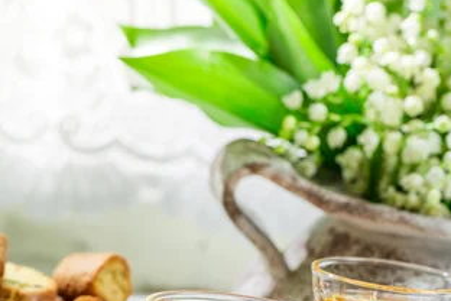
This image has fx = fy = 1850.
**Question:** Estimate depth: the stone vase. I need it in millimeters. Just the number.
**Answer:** 863

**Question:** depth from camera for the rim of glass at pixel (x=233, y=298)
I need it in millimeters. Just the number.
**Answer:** 705

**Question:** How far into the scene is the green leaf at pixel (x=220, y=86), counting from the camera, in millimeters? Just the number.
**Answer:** 879

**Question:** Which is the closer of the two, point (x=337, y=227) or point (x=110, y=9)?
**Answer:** point (x=337, y=227)

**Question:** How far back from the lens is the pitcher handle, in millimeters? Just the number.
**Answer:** 876

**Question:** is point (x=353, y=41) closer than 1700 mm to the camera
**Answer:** yep

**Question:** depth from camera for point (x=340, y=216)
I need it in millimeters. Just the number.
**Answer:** 851

